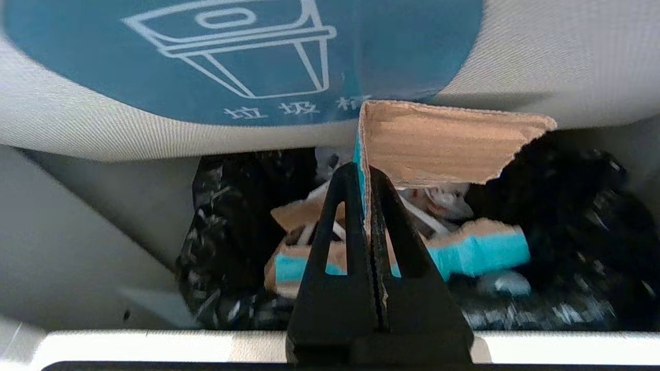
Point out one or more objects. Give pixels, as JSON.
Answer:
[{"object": "brown cardboard scrap", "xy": [443, 149]}, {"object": "blue sticker", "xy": [242, 56]}, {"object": "black bag", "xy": [567, 232]}]

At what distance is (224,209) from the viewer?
25.3cm

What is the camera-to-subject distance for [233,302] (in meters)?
0.21

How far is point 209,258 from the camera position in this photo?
0.742 feet
